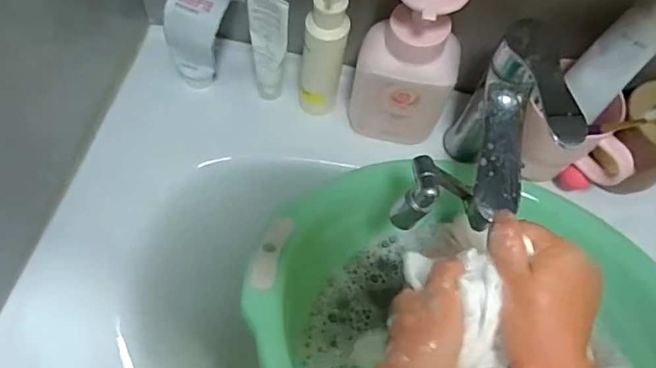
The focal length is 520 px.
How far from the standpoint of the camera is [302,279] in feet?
1.628

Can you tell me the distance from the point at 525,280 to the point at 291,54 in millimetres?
383

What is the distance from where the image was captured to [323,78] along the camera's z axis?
1.773 feet

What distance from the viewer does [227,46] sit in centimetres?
60.5

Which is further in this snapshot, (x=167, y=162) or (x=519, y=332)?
(x=167, y=162)

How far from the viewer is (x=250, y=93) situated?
608 mm

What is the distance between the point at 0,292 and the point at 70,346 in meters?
0.081

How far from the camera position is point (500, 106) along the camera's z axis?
455 millimetres

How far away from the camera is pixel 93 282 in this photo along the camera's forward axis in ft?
1.611

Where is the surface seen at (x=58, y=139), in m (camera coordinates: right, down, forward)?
(-0.257, -0.042, 0.476)

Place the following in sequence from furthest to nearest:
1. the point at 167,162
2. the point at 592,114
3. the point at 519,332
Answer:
the point at 167,162
the point at 592,114
the point at 519,332

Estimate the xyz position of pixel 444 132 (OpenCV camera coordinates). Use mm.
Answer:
(129, -57, 591)

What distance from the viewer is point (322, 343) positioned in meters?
0.505

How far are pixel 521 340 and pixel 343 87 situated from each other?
1.177ft

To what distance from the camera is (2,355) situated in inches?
17.16

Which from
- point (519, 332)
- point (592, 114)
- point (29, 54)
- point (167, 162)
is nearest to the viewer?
point (519, 332)

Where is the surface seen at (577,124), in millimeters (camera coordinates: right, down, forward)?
(183, -44, 396)

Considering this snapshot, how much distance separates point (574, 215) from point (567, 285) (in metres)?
0.238

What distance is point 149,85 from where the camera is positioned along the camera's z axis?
1.869 ft

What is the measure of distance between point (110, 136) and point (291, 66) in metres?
0.217

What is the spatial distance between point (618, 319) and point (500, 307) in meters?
0.246

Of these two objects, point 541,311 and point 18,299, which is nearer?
point 541,311

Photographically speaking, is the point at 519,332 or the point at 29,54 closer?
the point at 519,332
